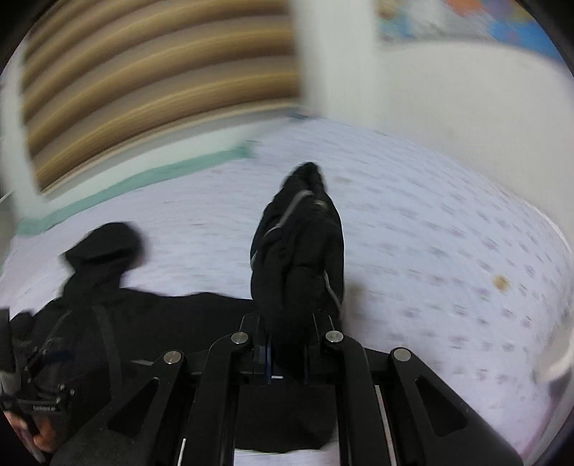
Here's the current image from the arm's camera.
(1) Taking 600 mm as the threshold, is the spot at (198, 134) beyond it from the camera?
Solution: yes
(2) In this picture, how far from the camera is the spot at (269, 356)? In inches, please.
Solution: 3 in or so.
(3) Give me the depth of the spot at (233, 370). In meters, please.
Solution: Roughly 0.07 m.
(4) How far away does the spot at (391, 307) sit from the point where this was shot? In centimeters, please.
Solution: Approximately 26 cm.
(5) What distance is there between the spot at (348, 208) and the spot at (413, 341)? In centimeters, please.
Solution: My estimate is 25 cm.
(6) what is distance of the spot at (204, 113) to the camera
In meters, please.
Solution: Its depth is about 0.75 m.
